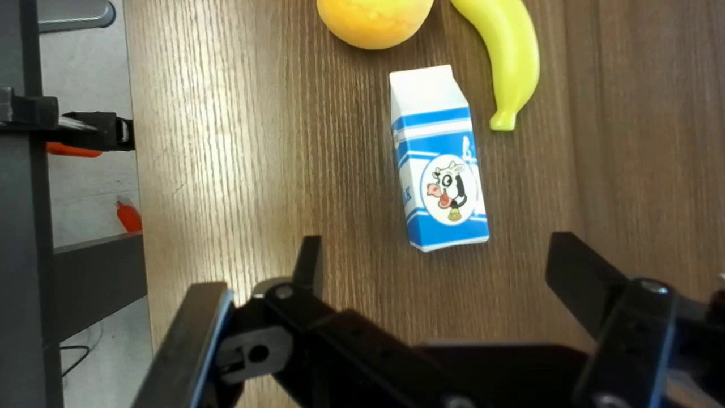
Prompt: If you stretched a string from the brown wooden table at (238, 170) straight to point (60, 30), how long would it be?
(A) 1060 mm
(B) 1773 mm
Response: A

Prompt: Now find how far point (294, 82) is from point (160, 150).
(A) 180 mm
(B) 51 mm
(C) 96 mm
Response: C

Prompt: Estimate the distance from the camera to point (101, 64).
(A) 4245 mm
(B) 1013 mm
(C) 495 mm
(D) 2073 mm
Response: B

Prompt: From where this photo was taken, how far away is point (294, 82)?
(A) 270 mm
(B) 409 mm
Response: A

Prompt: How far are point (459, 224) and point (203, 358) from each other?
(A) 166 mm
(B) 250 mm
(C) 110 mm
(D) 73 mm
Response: A

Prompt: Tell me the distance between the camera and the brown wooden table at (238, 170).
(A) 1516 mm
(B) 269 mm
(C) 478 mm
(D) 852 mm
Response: B

